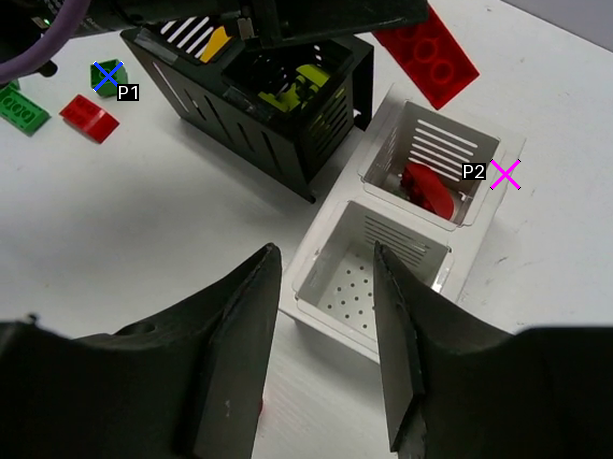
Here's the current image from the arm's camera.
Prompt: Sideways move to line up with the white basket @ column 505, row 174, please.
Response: 118 mm right.

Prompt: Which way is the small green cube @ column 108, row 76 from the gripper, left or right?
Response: Left.

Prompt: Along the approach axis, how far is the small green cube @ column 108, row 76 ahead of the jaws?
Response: Approximately 329 mm.

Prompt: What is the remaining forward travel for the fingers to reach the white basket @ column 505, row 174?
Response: Approximately 122 mm.

